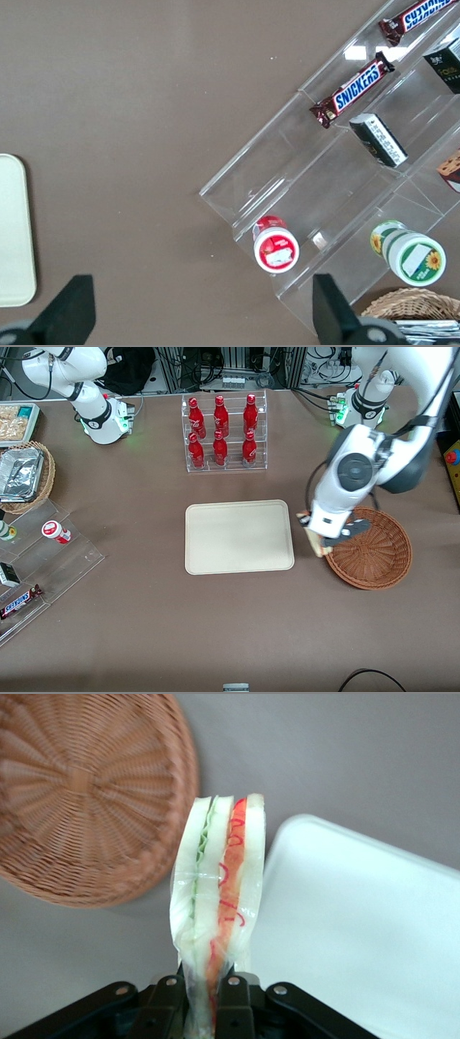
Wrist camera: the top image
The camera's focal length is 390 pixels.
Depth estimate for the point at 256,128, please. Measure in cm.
Roughly 62.0 cm.
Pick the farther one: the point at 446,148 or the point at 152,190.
The point at 152,190 is deeper.
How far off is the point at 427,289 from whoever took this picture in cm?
Its depth is about 64.3 cm.
